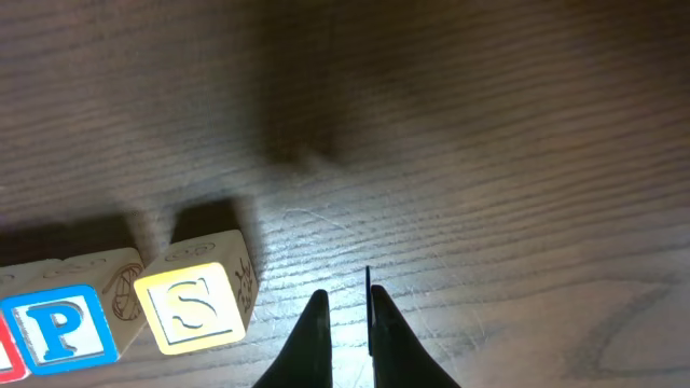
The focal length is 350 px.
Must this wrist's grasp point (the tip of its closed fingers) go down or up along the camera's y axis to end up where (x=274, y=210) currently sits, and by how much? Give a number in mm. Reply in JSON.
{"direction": "up", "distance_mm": 28}

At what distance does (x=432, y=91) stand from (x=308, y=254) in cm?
8.2

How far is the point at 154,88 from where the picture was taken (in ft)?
0.413

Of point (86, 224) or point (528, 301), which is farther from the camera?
point (528, 301)

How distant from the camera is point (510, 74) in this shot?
0.442 ft

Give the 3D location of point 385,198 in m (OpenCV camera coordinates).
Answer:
(0.018, 0.003, 0.143)

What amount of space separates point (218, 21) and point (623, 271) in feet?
0.664

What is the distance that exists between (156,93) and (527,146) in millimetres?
145

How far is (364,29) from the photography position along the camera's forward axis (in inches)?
5.00

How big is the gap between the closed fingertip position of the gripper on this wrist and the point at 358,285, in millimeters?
57

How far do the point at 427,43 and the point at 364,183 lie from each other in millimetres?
58

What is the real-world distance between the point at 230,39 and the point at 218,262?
78 mm

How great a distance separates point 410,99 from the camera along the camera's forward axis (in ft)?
0.440

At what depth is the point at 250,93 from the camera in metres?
0.129

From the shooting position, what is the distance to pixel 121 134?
0.423ft

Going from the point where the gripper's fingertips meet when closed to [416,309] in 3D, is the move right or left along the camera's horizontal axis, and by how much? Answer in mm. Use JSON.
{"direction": "right", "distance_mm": 34}

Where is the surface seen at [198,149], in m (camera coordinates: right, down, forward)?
(-0.054, -0.016, 0.132)

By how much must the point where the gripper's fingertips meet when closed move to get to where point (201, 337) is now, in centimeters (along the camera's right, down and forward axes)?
(-4.8, 1.5, 2.4)

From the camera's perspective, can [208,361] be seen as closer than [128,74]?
No

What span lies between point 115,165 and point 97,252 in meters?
0.037

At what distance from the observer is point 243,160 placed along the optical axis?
135 millimetres

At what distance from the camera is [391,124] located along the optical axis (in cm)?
13.6

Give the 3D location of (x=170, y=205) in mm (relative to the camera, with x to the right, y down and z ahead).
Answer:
(-67, 5, 137)

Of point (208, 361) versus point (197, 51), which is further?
point (208, 361)

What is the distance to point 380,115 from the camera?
0.135 m
